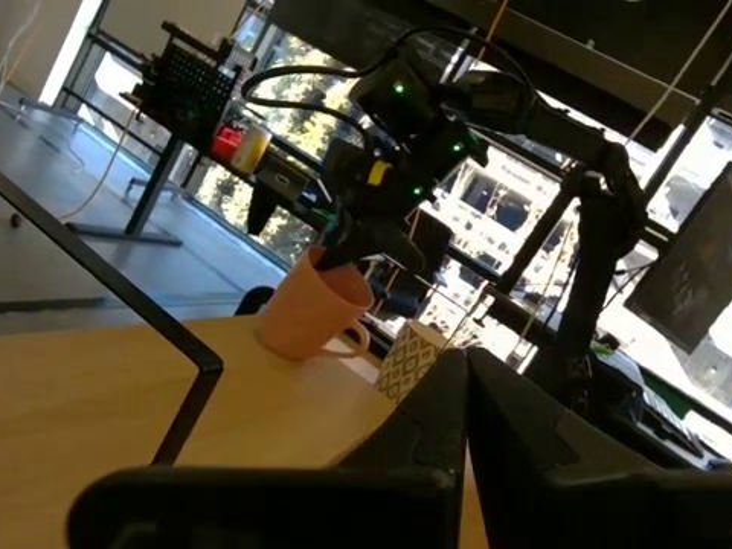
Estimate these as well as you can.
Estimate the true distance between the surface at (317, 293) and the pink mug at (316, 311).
around 20 mm

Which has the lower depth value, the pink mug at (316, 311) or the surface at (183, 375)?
the surface at (183, 375)

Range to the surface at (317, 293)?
around 512 mm

